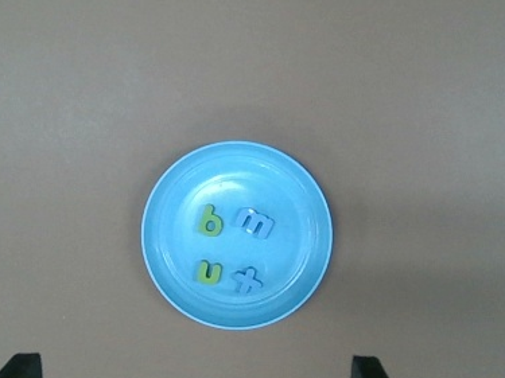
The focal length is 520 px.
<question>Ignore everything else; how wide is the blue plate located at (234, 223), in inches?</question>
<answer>7.8 inches</answer>
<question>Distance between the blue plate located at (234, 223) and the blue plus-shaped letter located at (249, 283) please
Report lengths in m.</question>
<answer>0.066 meters</answer>
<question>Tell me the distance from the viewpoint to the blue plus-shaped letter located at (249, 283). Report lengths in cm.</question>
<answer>56.7 centimeters</answer>
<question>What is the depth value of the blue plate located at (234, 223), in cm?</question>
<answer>56.6 centimeters</answer>
